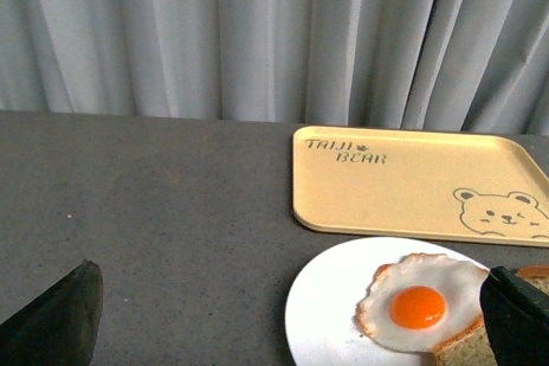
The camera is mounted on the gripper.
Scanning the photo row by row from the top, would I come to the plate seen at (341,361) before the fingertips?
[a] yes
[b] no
b

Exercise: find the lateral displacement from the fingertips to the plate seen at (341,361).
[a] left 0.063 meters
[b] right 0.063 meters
b

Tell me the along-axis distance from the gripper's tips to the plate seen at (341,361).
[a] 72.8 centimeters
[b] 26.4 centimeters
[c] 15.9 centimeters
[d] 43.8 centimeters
c

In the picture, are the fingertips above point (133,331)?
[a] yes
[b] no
a

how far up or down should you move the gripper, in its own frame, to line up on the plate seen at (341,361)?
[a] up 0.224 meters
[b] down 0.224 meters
b

